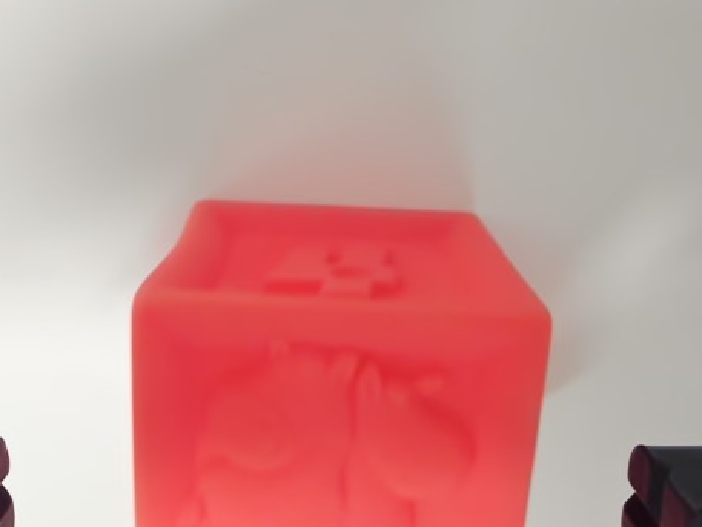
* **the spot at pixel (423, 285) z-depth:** 113 millimetres
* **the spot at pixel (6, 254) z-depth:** 146 millimetres
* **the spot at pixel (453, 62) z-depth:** 136 millimetres
